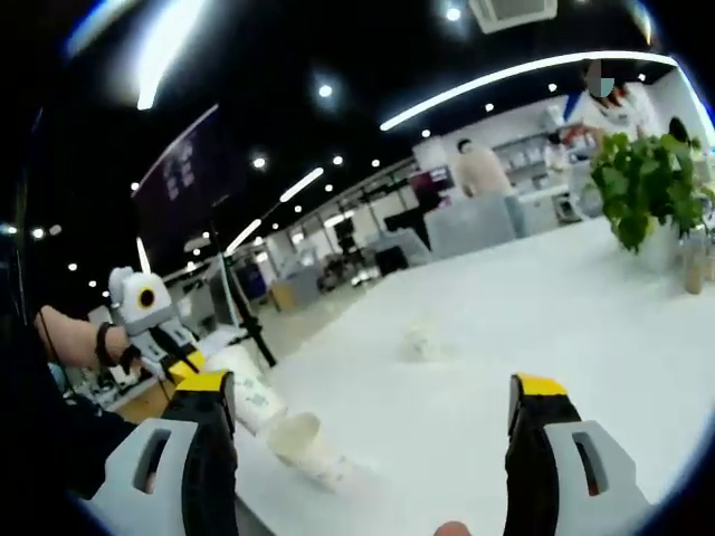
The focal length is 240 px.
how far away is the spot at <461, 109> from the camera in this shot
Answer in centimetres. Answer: 389.4 cm
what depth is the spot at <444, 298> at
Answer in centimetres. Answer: 70.6 cm
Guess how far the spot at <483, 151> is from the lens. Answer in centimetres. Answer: 204.4 cm
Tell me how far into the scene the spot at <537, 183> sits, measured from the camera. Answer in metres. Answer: 3.605 m
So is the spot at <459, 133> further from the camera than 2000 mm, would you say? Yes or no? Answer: yes
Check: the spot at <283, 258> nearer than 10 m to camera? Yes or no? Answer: yes
